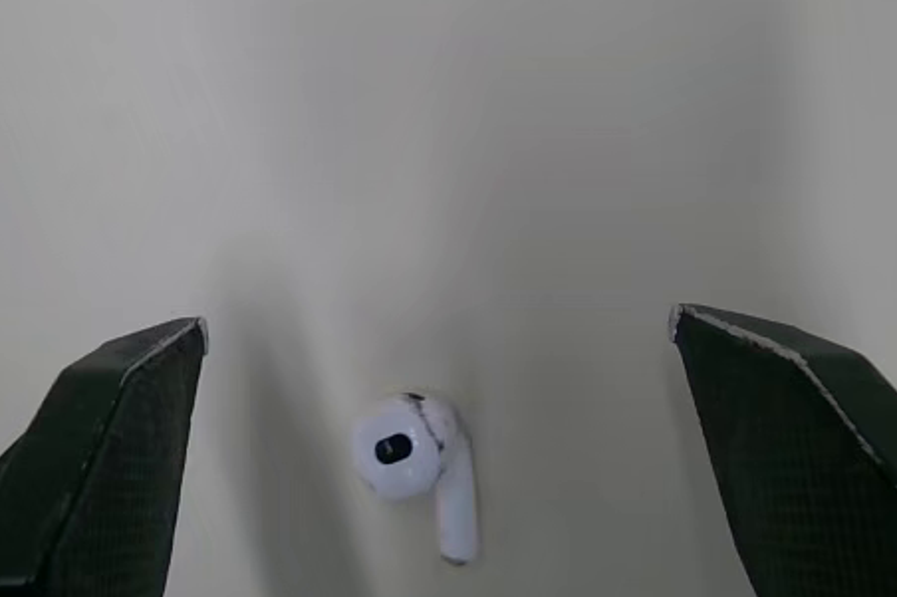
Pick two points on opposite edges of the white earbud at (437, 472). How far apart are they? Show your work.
Real size ~ 2.3 cm
Edge pixels: (375, 410), (476, 511)
Apparent size = sqrt((476 - 375)**2 + (511 - 410)**2) = 143 px
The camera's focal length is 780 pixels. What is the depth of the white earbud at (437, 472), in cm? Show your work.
Distance from the camera = focal length * real size / apparent size = 780 * 2.3 / 143 = 12.5 cm
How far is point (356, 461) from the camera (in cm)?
12.5
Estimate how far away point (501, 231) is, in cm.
11.7
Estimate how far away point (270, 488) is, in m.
0.13
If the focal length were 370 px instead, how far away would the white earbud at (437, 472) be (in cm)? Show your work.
Distance from the camera = focal length * real size / apparent size = 370 * 2.3 / 143 = 6.0 cm
